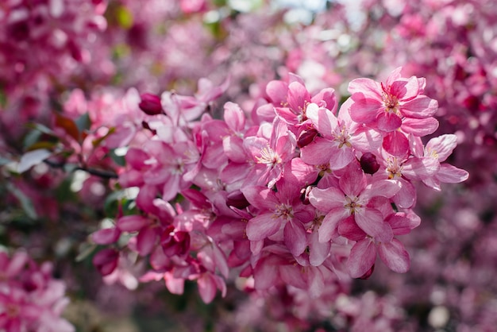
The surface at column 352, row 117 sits 34.4cm from the camera.
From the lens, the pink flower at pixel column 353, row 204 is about 33.8cm away.
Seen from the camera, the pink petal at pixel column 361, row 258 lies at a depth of 34.9cm.
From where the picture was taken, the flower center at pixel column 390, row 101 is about 34.9cm away.
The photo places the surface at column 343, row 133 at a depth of 34.3cm.
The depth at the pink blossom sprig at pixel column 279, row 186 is 34.9cm.
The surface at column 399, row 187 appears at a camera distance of 33.9cm.
